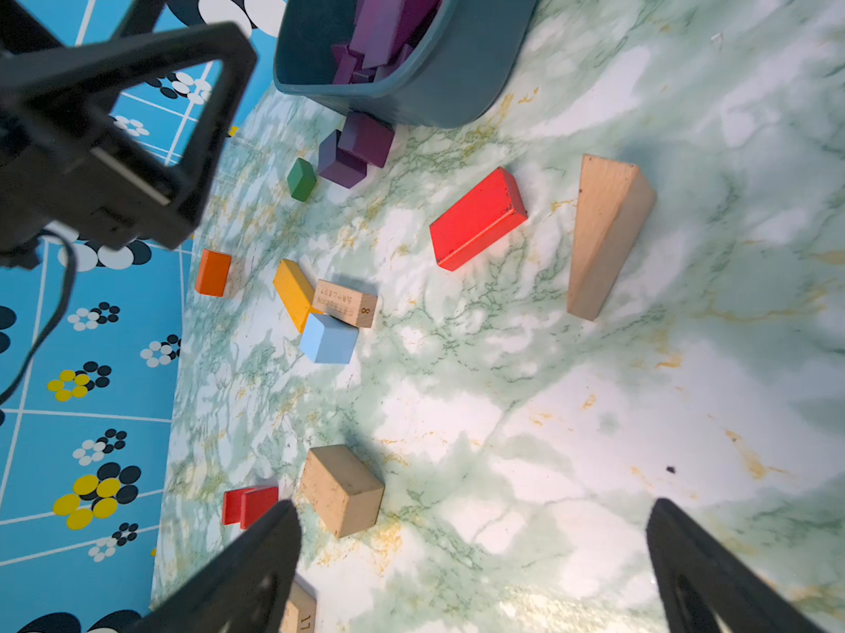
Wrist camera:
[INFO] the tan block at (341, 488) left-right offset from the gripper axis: left 7.9 centimetres
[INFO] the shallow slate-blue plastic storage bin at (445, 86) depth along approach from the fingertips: 17.1 centimetres
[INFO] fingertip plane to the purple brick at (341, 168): 25.9 centimetres
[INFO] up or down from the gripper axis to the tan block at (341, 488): down
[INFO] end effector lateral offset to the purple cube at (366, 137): left 7.8 centimetres
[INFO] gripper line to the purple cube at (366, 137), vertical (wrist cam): up 7.8 centimetres
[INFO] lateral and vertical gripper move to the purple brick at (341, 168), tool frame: left 10.6 centimetres, up 5.6 centimetres
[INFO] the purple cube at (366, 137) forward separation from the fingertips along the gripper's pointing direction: 24.4 centimetres
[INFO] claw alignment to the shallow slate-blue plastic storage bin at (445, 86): left 1.2 centimetres, up 10.5 centimetres
